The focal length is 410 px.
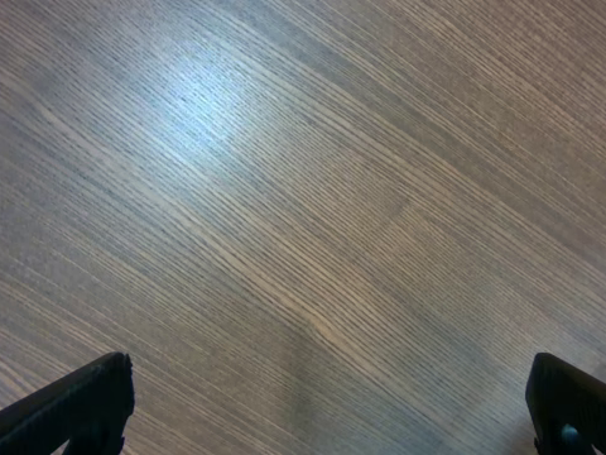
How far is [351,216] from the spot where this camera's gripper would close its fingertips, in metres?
0.16

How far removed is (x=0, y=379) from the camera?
0.25m

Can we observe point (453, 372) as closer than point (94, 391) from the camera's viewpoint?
No

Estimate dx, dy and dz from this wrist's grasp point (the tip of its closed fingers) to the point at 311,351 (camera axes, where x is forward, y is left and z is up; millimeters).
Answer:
(153, 1, -41)

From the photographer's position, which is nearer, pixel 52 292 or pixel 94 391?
pixel 94 391

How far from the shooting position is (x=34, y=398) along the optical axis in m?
0.07

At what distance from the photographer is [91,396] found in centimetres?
8.3

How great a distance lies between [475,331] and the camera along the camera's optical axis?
246mm

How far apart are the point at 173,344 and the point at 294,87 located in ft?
0.55

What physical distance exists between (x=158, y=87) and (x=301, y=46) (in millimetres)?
86

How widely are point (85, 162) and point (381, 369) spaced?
214 mm

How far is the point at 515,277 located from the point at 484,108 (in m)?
0.11

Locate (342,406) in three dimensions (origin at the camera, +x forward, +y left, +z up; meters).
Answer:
(0.249, -0.025, -0.110)

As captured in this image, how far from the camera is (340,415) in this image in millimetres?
250

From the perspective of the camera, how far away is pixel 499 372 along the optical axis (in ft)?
0.81

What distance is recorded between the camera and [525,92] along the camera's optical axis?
240 mm

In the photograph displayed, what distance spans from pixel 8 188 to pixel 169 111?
0.337 ft

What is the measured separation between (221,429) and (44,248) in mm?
149

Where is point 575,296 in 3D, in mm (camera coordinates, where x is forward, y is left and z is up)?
(244, -171, -43)

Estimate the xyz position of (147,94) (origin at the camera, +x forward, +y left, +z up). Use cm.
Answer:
(24.4, 9.0, 7.7)

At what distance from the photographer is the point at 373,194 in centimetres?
24.4

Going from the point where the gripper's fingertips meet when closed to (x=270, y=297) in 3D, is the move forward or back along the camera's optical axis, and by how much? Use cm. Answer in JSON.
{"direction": "forward", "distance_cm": 15.2}

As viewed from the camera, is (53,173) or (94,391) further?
(53,173)

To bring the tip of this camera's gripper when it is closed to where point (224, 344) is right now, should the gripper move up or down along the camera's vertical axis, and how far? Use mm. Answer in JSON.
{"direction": "down", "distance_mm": 36}

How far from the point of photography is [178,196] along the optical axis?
0.806 ft
